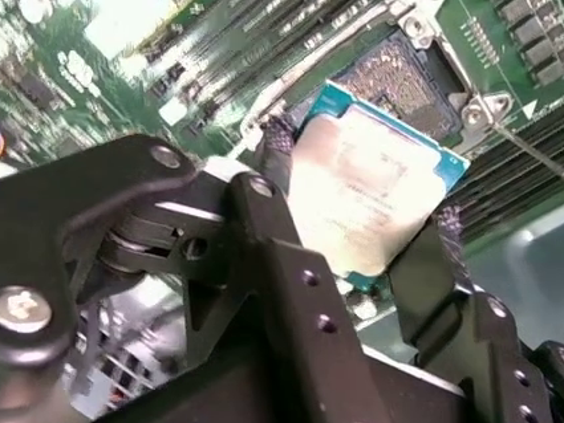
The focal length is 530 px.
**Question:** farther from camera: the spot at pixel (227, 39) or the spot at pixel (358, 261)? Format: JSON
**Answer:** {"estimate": "spot at pixel (227, 39)"}

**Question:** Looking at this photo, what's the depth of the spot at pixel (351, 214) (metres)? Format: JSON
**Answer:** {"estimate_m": 0.147}

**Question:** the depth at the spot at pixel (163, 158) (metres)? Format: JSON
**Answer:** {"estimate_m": 0.105}

